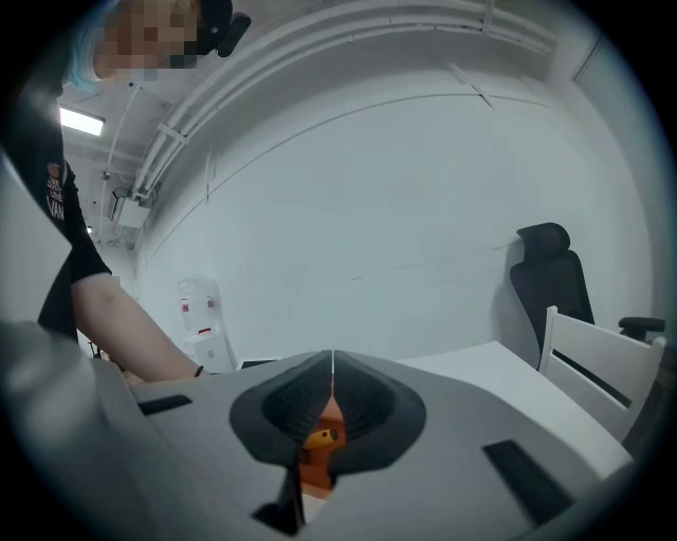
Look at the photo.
Estimate how far from the lens the point at (346, 191) is. Tell me briefly. 31.7 inches or so.
I'd like the distance from the camera to the point at (246, 202). Tell me briefly. About 40.6 inches.
How far away from the viewer does the point at (406, 236) sit? Tell me briefly. 28.1 inches or so.
What's the depth to the point at (300, 266)? Tell me briefly. The point at (300, 266) sits about 34.7 inches away.
Between the point at (372, 283) and the point at (274, 297), which is at greater depth? Tell me briefly. The more distant is the point at (274, 297).
Say the depth of the point at (191, 300). Tell me briefly. About 37.5 inches.
